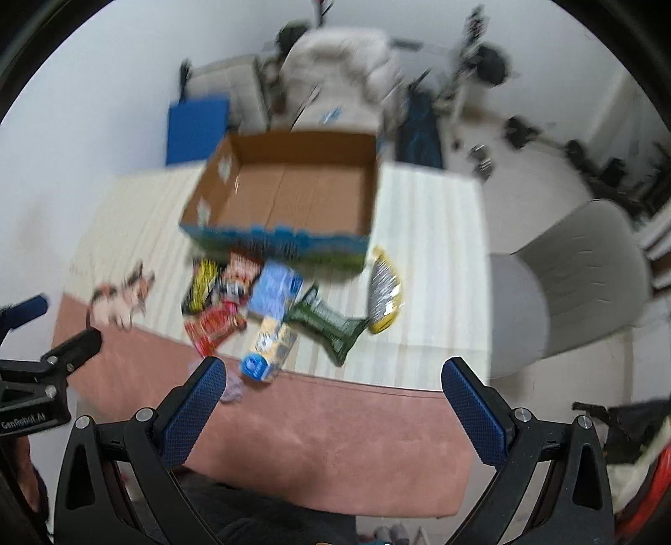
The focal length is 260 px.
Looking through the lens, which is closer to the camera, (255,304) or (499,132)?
(255,304)

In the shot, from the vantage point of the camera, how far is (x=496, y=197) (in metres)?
1.33

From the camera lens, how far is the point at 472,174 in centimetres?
139.8

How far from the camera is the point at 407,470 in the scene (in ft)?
1.08

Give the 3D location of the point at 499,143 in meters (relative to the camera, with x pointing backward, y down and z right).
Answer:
(-1.531, -1.141, 1.335)

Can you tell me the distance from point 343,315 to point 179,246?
0.40 metres

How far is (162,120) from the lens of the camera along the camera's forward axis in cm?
76.3

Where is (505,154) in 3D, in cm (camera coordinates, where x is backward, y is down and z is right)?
(-147.9, -99.9, 131.7)

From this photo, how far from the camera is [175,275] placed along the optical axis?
18.84 inches

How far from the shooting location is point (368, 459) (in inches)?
13.47

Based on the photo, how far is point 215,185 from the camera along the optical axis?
47.5 cm

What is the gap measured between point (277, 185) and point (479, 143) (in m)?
1.79

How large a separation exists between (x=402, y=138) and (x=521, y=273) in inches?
41.69

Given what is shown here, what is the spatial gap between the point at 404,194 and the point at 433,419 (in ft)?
1.43

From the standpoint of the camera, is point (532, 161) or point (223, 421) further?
point (532, 161)

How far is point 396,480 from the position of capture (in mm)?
325

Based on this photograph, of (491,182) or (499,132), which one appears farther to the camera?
(499,132)

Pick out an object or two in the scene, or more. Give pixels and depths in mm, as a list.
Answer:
- blue pack (275, 291): 415 mm
- cream-blue pack (269, 346): 358 mm
- green pouch (331, 321): 381 mm
- floor (534, 185): 1370 mm
- yellow-silver bag (384, 291): 408 mm
- empty cardboard box (294, 189): 518 mm
